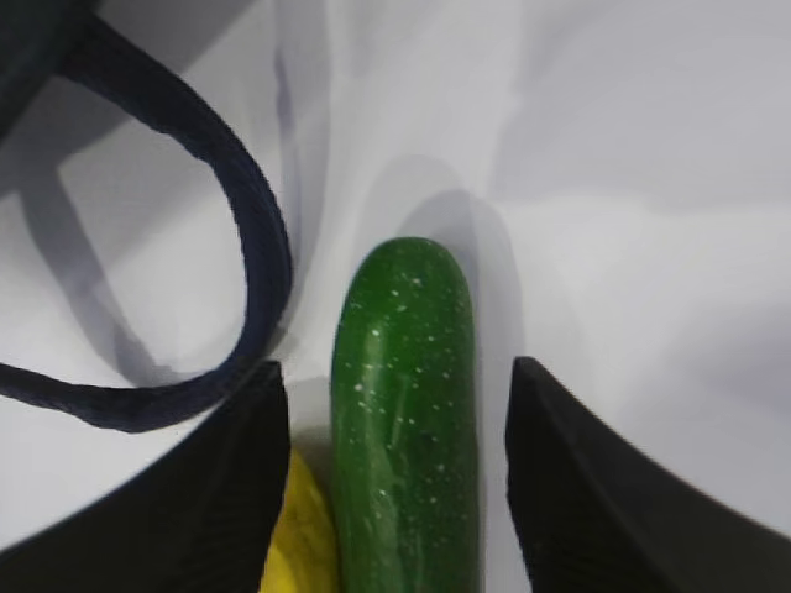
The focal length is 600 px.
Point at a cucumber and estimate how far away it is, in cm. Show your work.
Position in the image: (406, 419)
Edges: (332, 416), (475, 414)
Size in pixels = sqrt((475 - 332)**2 + (416 - 414)**2) = 143 px
Real size ~ 4.1 cm
Depth = focal length * real size / size in pixels = 600 * 4.1 / 143 = 17.2 cm
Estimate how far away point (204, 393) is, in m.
0.207
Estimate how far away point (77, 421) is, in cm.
23.5
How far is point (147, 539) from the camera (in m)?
0.065
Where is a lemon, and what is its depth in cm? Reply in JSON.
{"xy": [304, 536], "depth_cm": 17.3}
